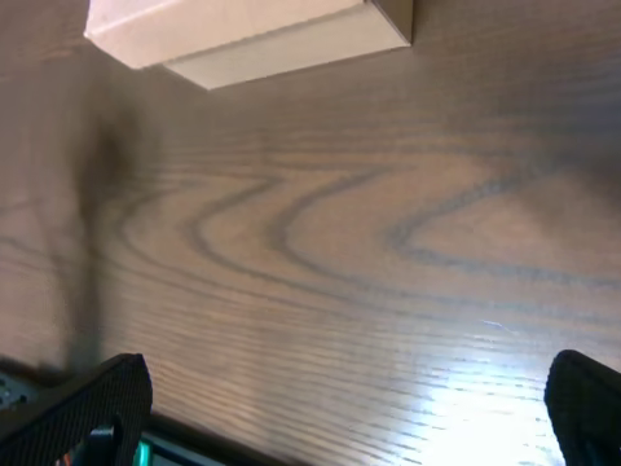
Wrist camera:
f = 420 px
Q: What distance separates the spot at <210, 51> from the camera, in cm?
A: ~30.8 centimeters
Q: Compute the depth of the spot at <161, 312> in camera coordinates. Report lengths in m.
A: ~0.389 meters
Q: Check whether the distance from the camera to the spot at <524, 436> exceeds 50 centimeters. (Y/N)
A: N
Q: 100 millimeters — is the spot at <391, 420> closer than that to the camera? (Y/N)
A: N
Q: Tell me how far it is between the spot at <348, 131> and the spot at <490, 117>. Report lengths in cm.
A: ~9.5 centimeters
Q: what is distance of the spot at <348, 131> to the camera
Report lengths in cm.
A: ~28.9 centimeters
